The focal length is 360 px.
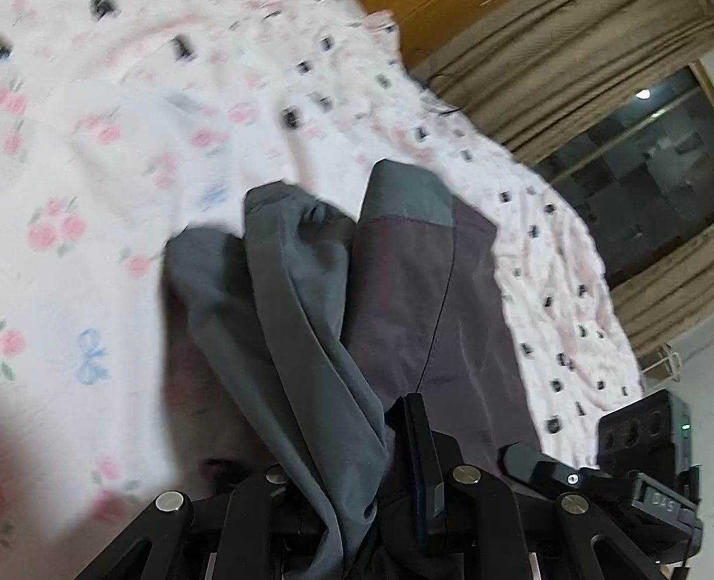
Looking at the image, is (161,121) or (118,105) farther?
(161,121)

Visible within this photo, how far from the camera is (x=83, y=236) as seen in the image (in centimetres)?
10.1

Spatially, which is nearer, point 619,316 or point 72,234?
point 72,234

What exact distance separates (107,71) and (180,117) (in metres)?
0.055

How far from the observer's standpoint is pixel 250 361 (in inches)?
4.19

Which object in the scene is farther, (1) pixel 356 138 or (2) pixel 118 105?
(1) pixel 356 138

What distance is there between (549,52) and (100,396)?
7.043 feet

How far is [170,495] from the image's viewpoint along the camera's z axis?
2.62 inches

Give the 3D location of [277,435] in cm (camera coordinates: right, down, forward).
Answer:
(-2.1, 3.8, 8.8)

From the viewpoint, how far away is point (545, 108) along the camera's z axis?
1561mm

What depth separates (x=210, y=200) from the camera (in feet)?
0.555

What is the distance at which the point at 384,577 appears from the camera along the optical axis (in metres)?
0.074

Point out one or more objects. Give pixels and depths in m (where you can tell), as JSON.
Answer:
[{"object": "purple panel", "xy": [427, 316], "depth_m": 0.141}, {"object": "dark window", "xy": [657, 151]}]

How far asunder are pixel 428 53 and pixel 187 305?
206.4 centimetres

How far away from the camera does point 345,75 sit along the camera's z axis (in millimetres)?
505

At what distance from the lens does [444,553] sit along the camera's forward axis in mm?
65

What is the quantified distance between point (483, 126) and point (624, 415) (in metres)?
1.889

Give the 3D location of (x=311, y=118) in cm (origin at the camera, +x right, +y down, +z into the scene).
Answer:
(-4.2, -15.9, 30.6)
